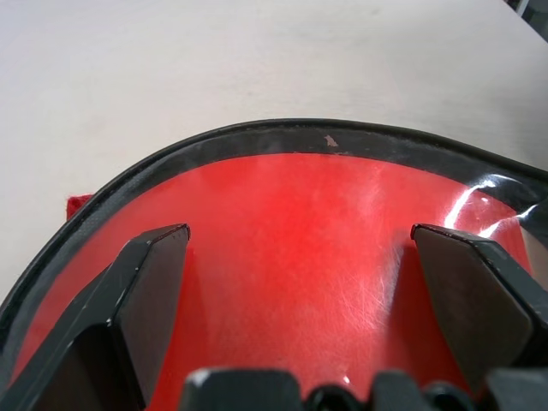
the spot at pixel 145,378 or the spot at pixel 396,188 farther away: the spot at pixel 396,188
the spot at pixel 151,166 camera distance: 0.14 m
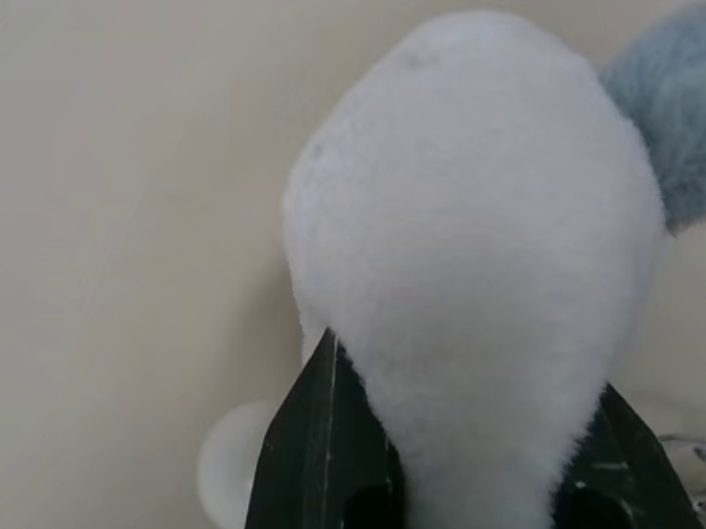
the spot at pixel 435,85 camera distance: 0.07 m
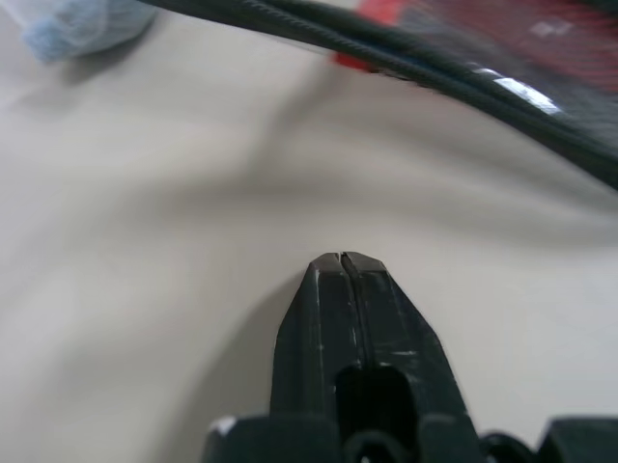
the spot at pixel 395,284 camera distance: 0.08 m
